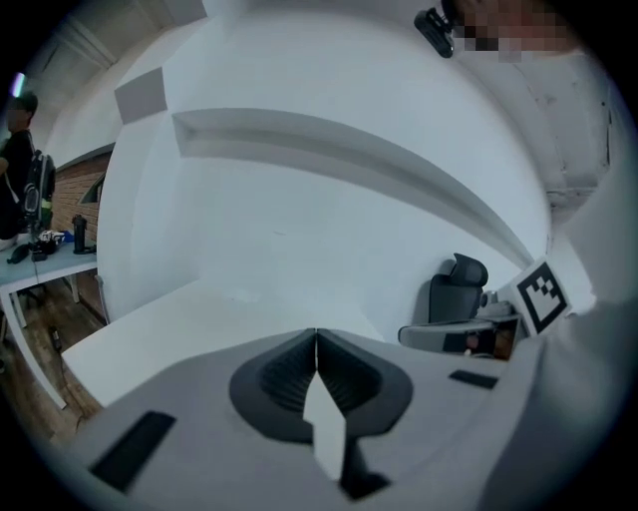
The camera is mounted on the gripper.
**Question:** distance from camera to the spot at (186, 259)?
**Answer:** 56.7 cm

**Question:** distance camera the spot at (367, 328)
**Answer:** 52.4 cm

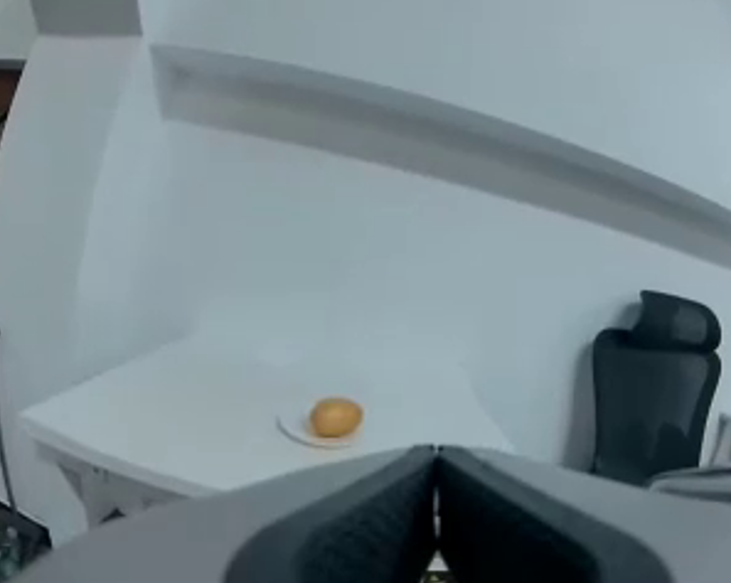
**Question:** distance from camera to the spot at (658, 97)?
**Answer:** 77.5 cm

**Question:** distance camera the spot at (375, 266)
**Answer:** 99.6 cm

